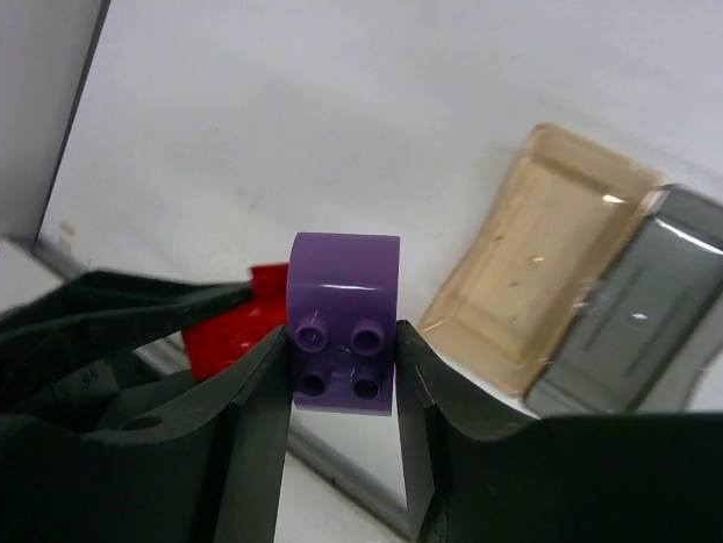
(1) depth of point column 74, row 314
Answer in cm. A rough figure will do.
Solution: 19 cm
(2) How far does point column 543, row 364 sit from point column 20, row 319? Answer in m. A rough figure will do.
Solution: 0.32 m
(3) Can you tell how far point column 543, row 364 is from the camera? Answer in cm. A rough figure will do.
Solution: 35 cm
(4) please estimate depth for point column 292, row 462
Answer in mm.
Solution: 432 mm
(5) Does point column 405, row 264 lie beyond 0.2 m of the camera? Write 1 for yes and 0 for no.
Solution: 1
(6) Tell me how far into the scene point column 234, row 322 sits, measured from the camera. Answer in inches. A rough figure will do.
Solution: 8 in
